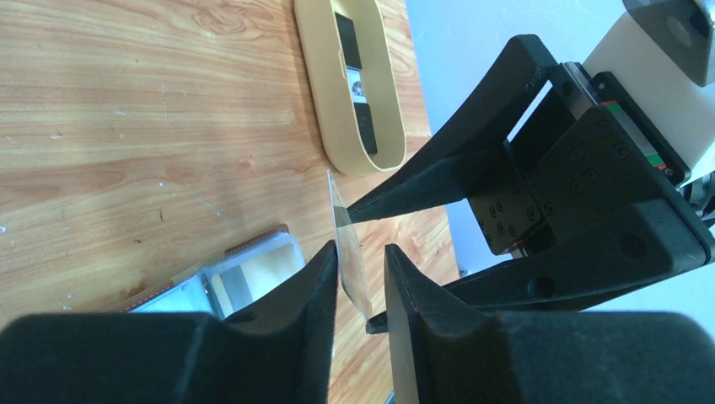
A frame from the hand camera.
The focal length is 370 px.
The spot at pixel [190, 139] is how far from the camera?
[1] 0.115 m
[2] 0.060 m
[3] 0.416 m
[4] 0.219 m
4
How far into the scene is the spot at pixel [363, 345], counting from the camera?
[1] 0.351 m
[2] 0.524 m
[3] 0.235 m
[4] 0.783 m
1
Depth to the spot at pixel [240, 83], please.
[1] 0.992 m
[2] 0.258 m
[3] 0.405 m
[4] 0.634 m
2
